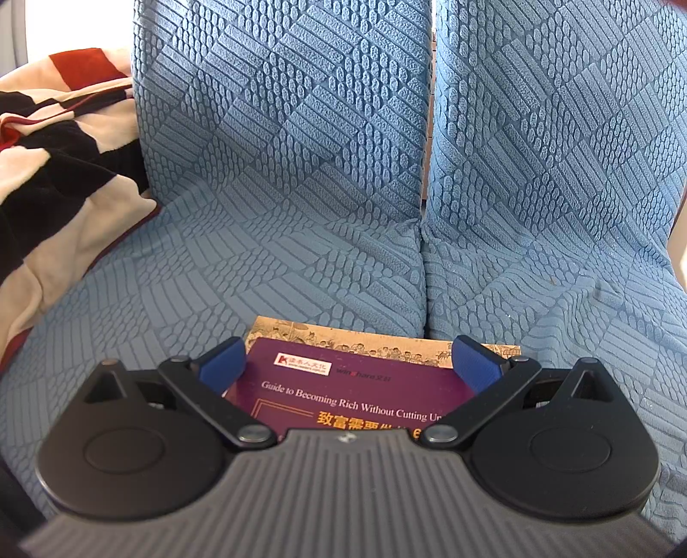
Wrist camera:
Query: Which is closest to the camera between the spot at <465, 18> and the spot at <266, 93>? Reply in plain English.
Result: For the spot at <465, 18> versus the spot at <266, 93>, closer to the camera is the spot at <465, 18>.
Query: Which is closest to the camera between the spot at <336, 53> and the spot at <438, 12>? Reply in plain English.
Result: For the spot at <336, 53> versus the spot at <438, 12>, closer to the camera is the spot at <438, 12>.
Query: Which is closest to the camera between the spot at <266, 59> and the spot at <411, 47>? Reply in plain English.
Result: For the spot at <266, 59> versus the spot at <411, 47>, closer to the camera is the spot at <411, 47>.
